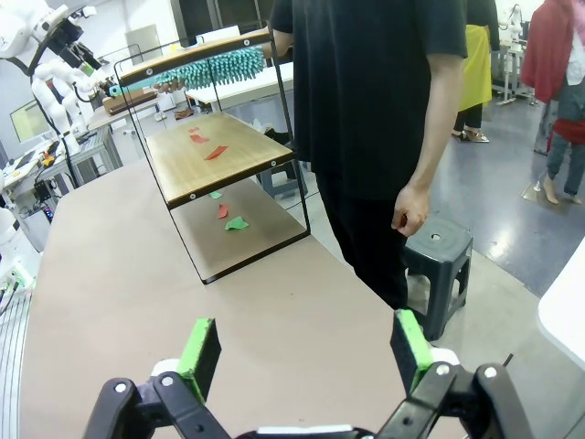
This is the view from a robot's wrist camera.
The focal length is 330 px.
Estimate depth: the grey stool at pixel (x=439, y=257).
Around 106.2 cm.
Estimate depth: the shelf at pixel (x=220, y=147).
Around 56.1 cm.
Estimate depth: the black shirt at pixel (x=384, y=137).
Around 62.6 cm.
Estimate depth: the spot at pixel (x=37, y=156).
Around 210.2 cm.
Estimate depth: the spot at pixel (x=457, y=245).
Around 109.2 cm.
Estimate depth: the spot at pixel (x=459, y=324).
Around 122.3 cm.
